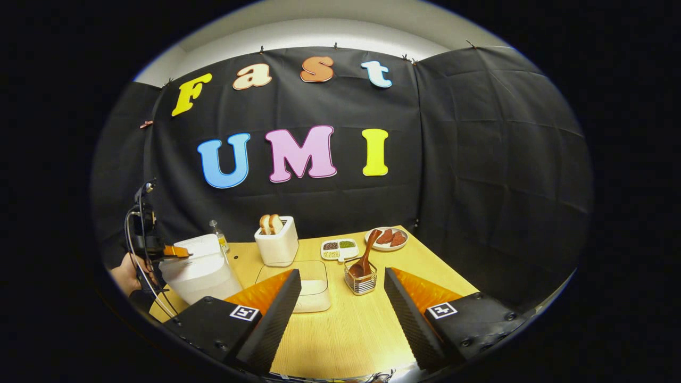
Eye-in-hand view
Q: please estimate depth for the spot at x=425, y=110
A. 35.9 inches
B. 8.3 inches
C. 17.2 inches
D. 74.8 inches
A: A
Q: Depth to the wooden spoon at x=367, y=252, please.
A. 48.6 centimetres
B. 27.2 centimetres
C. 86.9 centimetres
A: A
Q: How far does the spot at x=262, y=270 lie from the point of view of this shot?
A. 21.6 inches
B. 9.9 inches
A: A
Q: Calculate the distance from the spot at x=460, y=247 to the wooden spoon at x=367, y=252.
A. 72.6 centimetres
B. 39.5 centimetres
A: A
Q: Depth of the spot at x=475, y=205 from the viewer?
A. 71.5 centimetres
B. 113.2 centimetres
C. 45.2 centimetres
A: A
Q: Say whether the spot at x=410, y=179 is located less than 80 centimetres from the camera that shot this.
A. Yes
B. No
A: B
